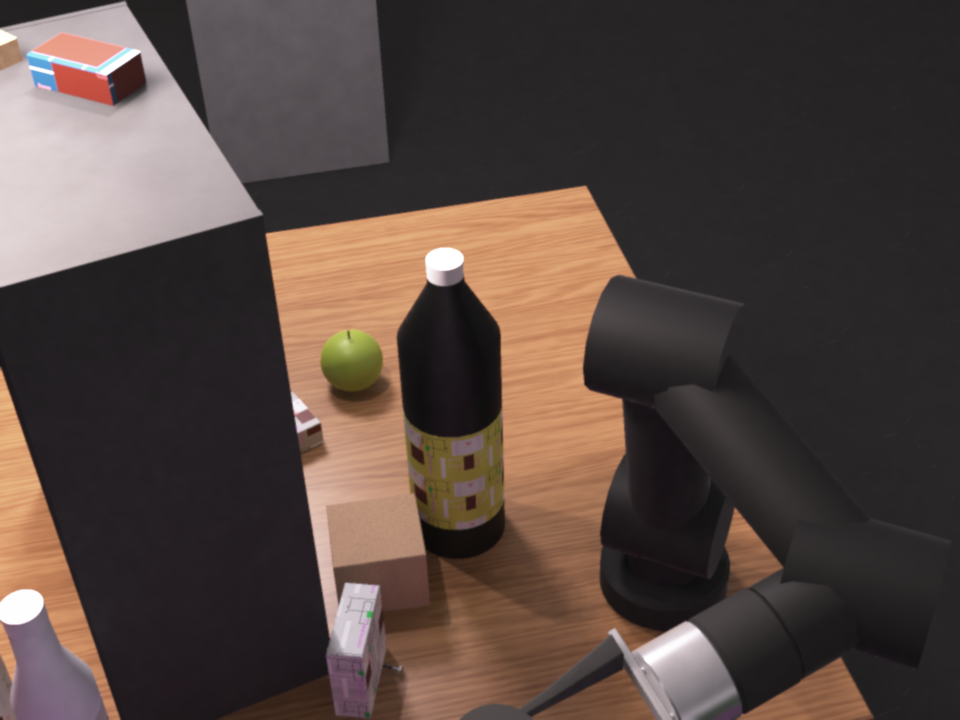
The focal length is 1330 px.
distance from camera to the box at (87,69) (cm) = 94.3
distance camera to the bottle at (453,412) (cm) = 111.8
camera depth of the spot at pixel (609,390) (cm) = 95.6
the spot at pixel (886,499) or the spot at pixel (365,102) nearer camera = spot at pixel (886,499)
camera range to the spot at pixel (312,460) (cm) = 134.2
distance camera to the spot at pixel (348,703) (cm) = 109.3
